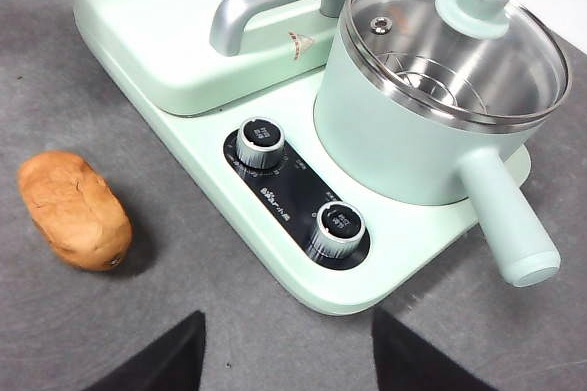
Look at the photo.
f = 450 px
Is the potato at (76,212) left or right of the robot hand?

Left.

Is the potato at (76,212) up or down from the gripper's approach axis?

Down.

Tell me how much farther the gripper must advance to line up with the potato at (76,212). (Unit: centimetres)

16.7 cm.

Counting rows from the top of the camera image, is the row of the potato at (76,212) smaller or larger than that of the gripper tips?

Smaller.

